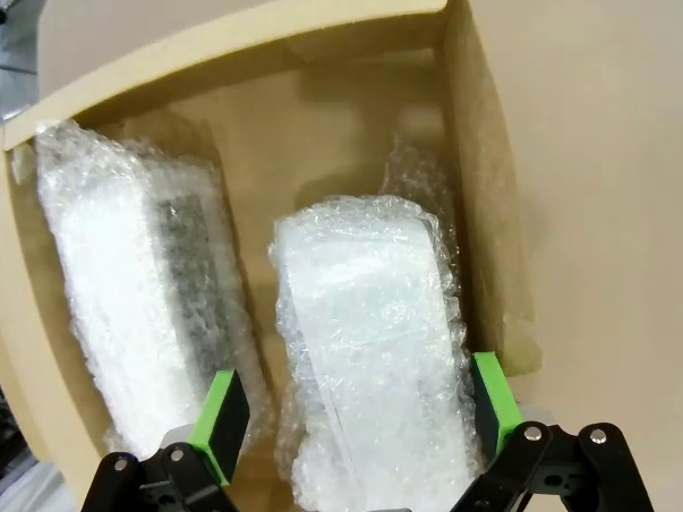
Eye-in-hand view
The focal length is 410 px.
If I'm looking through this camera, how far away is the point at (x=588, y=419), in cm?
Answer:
approx. 21.0 centimetres
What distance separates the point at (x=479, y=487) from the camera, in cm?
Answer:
approx. 7.8 centimetres
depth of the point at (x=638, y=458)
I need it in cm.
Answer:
approx. 21.0 centimetres
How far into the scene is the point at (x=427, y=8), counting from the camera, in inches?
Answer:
approx. 3.7 inches
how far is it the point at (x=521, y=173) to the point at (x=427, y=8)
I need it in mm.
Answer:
approx. 115 millimetres
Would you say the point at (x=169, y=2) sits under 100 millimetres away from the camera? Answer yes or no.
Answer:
no
